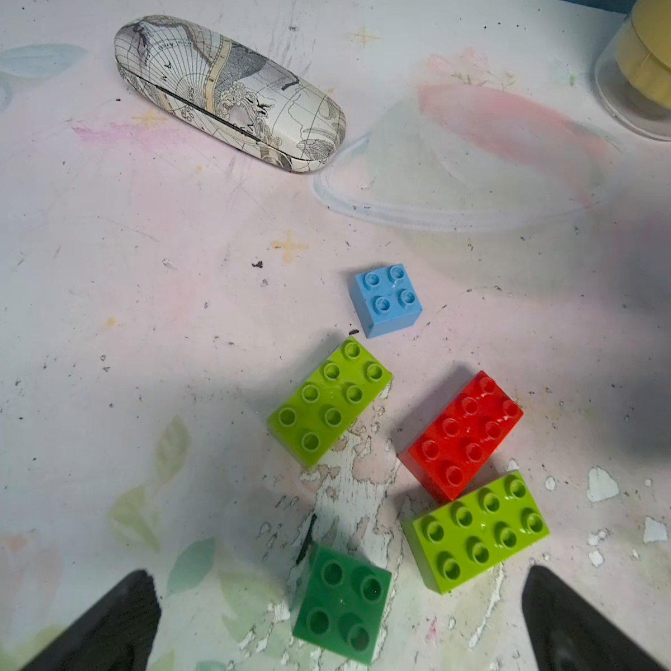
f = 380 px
The in-plane displacement between the gripper axis and the untouched square green brick at <344, 604> amounts to 0.1 inches to the right and 2.2 inches down.
Your fingertips get to the blue brick at <386, 299> if you move the hand 1.1 inches to the right, 0.7 inches up and 5.7 inches forward.
With respect to the fingers, the red brick at <463, 435> is located on the right.
The axial distance from the jaws to the red brick at <463, 435> is 3.8 inches.
